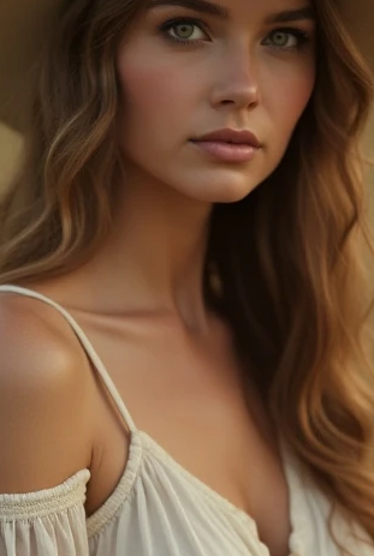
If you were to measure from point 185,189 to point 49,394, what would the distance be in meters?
0.40

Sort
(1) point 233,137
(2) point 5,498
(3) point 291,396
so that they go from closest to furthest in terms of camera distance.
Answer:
(2) point 5,498 < (1) point 233,137 < (3) point 291,396

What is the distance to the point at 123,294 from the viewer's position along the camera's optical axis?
1.81 meters

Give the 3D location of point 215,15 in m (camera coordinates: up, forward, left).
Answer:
(0.37, 1.67, -0.04)

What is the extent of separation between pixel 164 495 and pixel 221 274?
699mm

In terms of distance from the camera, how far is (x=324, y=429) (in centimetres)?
202

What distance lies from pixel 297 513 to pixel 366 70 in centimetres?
72

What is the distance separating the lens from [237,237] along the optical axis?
2196 millimetres

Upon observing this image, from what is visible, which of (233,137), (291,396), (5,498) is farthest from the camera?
(291,396)

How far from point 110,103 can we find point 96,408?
17.7 inches

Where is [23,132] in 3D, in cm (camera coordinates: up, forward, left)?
(24, 197, 27)

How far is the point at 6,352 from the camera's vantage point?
1465 mm

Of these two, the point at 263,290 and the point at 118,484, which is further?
the point at 263,290

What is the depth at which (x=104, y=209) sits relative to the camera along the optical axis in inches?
69.2

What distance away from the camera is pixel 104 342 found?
5.53ft

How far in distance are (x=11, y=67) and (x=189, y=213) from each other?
1.40ft

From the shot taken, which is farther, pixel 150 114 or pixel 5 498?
pixel 150 114

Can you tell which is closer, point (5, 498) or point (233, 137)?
point (5, 498)

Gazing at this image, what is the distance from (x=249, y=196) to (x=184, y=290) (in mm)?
251

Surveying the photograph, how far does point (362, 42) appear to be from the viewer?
208 cm

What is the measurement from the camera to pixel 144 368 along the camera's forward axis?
5.71 feet

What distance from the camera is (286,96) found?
69.6 inches

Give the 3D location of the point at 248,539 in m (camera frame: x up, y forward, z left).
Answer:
(-0.37, 1.65, -0.09)
